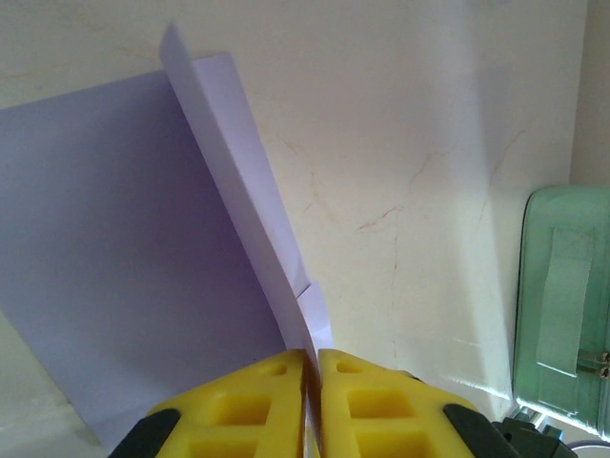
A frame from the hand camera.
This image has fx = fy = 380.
distance from camera to the lilac paper sheet located at (125, 239) (centimetres)? Format: JSON
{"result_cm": 11.6}
The surface at (311, 288) is how far from the camera (centimetres)? Format: JSON
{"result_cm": 17.7}
Quick one: depth of the surface at (140, 371) (centimetres)? Format: JSON
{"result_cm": 12.4}
The surface at (93, 193) or the surface at (517, 332), which one's closer? Format: JSON
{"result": "surface at (93, 193)"}
Where along the depth axis is the surface at (256, 242), counting from the camera (centimetres)? Format: JSON
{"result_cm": 14.3}
need distance the lilac paper sheet located at (125, 239) to the surface at (311, 288)
I need it in centimetres. Format: JSON
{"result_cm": 8.8}
